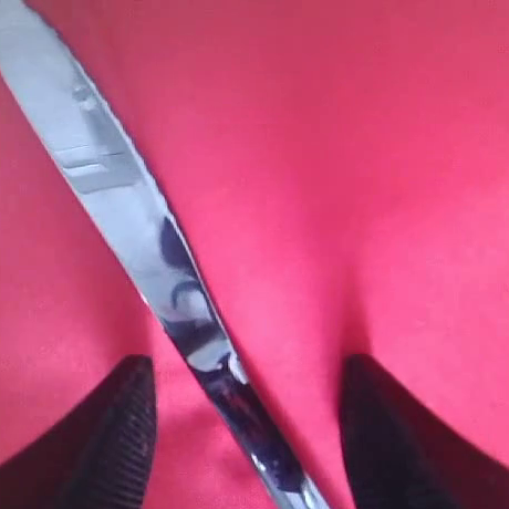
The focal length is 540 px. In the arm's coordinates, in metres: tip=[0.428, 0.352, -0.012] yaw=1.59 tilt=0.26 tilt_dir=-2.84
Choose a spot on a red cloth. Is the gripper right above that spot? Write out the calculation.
Red cloth: pixel (377, 168)
Spot straight below the gripper: (254, 396)
Offset right in the image ~ 0.025 m
Offset up in the image ~ 0.051 m
Image right, in the arm's axes = (cos(yaw), sin(yaw)) = (cos(1.59), sin(1.59)) = (-0.019, 1.000)
Image up, in the arm's axes = (-sin(yaw), cos(yaw)) = (-1.000, -0.019)
Move = offset right * image right + offset up * image up = 0.025 * (-0.019, 1.000) + 0.051 * (-1.000, -0.019) = (-0.051, 0.024) m
Target = tip + move = (0.428, 0.352) + (-0.051, 0.024) = (0.377, 0.376) m
Length of the move = sqrt((-0.051)**2 + 0.024**2) = 0.056 m
Lined up (within 0.02 m)? 0.056 >= 0.02, so no
